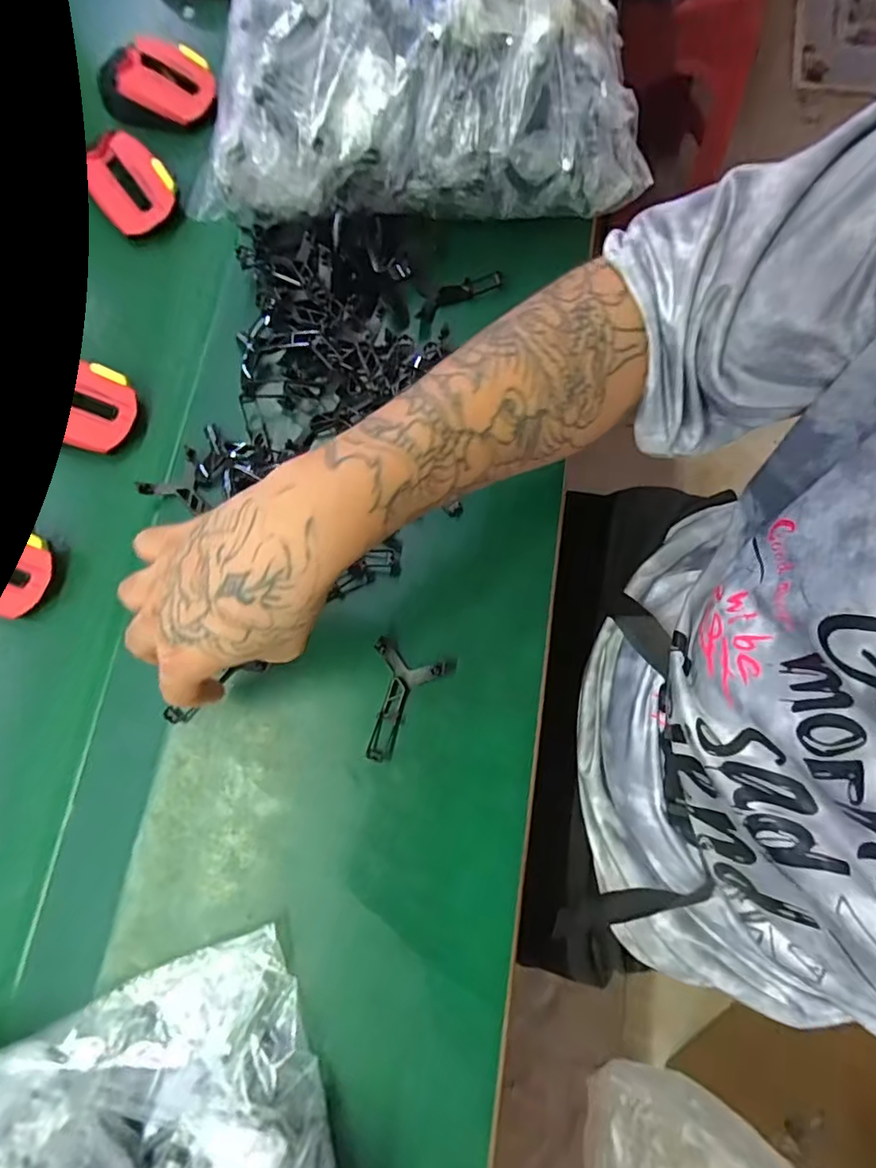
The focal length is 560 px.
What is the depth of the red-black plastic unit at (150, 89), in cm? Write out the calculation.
Endpoints: (98, 83), (216, 83)
Real size: about 10.6 cm
Size in pixels = 216 - 98 = 118 px
Distance = focal length * real size / size in pixels = 560 * 10.6 / 118 = 50.3 cm
